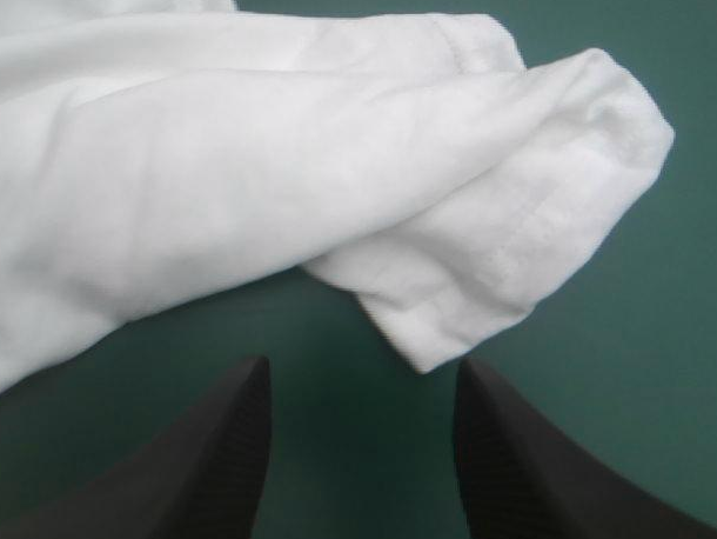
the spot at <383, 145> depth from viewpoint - 165 mm
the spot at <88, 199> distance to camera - 167 mm
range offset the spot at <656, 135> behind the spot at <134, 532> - 112 mm
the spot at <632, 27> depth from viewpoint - 198 mm
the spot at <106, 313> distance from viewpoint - 181 mm
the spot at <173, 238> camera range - 166 mm
